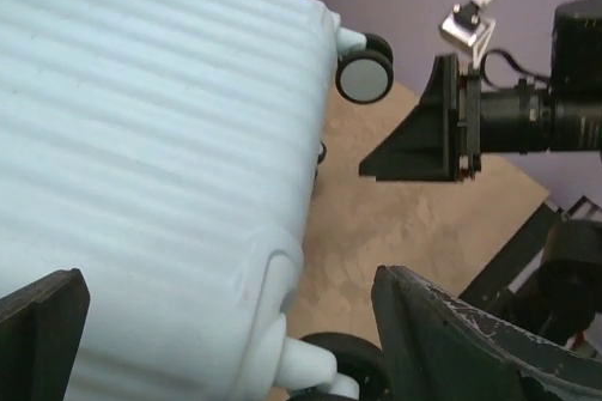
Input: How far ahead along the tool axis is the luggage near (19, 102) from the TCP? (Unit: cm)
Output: about 15.2 cm
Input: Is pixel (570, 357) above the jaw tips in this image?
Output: no
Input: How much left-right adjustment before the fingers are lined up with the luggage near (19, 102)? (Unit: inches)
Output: left: 5.1 in
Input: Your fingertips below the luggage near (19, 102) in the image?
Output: yes
